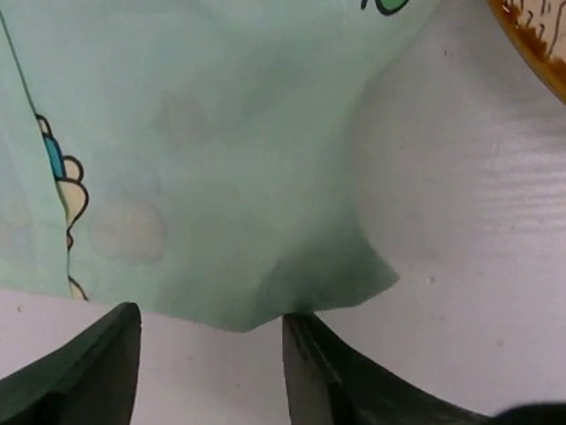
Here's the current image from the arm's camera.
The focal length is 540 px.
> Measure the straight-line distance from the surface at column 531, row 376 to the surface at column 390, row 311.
about 4.7 cm
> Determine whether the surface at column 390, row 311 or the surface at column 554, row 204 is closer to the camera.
the surface at column 554, row 204
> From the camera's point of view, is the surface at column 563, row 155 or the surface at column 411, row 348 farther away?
the surface at column 411, row 348
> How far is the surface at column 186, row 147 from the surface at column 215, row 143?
about 0.9 cm
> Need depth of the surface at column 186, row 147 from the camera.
about 16.2 cm
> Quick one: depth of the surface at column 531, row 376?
about 17.0 cm
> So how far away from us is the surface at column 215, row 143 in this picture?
about 15.9 cm
